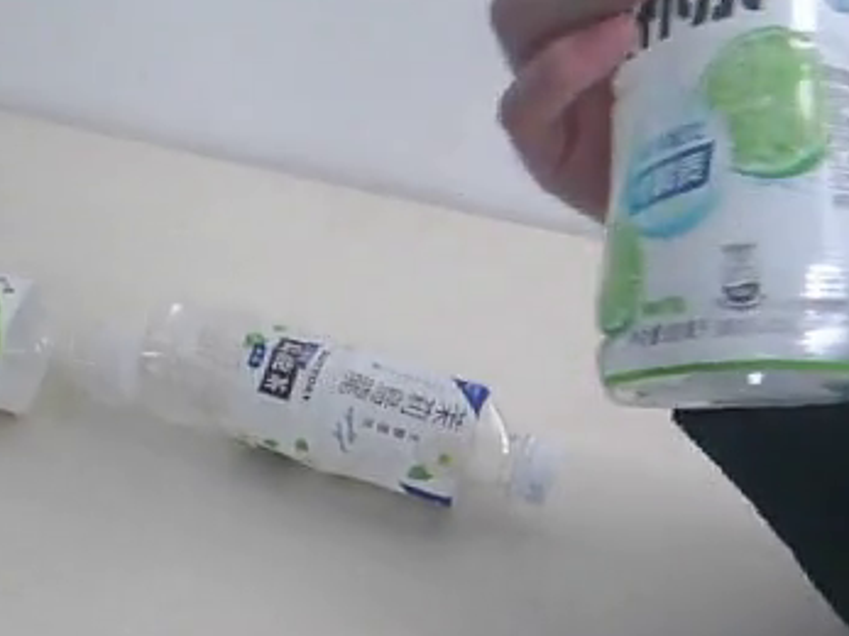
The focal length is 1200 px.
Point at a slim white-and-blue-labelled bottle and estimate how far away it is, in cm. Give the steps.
Location: (355, 414)
Edges: (88, 335), (553, 472)
Apparent size = √((553 - 88)² + (472 - 335)²) = 485 px
Actual size ≈ 24.3 cm
Distance = focal length × actual size / apparent size = 1200 × 24.3 / 485 = 60.1 cm
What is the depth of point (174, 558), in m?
0.577
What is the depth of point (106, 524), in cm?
59.0
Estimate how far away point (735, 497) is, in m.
0.598
